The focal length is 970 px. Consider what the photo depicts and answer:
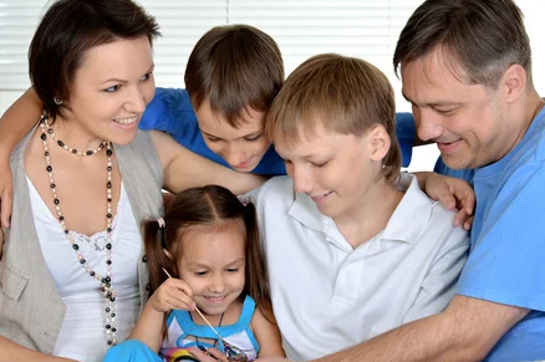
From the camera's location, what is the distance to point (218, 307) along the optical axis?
227cm

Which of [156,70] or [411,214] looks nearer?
[411,214]

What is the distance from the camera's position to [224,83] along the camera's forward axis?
2221 millimetres

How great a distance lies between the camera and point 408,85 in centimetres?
210

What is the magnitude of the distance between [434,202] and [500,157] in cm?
20

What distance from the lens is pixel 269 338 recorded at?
2289 millimetres

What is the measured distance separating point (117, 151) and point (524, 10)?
9.11ft

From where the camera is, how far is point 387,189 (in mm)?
2228

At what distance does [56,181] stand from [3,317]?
340 mm

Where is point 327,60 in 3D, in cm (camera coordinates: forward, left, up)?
(219, -13, 27)

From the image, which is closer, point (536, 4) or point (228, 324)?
point (228, 324)

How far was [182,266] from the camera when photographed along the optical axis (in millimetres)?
2280

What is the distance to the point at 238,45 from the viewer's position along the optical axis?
2286 millimetres

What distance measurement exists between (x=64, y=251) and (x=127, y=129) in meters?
0.32

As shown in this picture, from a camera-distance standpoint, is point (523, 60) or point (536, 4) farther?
point (536, 4)

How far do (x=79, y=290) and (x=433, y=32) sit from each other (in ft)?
3.33

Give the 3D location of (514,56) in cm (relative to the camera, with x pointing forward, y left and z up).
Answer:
(203, -51, 26)

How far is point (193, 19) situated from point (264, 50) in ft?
7.87

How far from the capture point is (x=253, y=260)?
229cm

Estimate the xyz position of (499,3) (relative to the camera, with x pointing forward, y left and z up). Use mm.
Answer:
(2052, -485, 380)

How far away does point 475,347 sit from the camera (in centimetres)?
188
